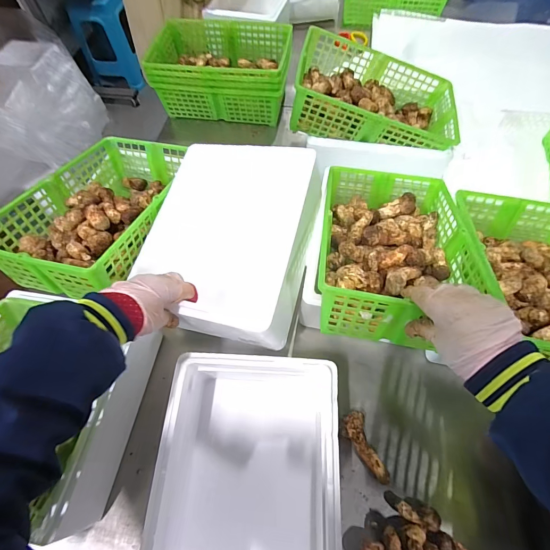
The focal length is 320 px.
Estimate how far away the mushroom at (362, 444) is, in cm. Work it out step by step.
Edges: (352, 410), (383, 484)
True size ≈ 12.4 cm
Size in pixels = √((383 - 352)² + (484 - 410)²) = 80 px
Depth = focal length · true size / size in pixels = 320 · 12.4 / 80 = 49.6 cm
